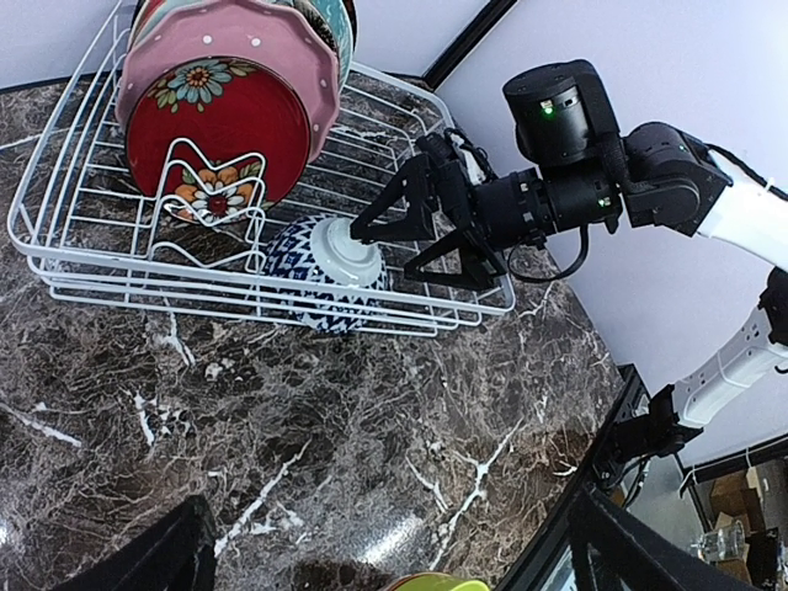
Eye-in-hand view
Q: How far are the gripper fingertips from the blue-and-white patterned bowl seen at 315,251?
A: It measures 26.4 cm.
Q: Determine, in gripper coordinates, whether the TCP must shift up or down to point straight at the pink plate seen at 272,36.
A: It's up.
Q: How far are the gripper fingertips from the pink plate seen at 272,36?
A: It measures 34.7 cm.
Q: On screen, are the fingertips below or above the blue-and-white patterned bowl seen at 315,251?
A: In the image, the fingertips are below the blue-and-white patterned bowl seen at 315,251.
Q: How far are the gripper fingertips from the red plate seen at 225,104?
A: It measures 32.1 cm.
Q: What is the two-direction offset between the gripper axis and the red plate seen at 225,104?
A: Move 13.0 cm left and 10.7 cm up.
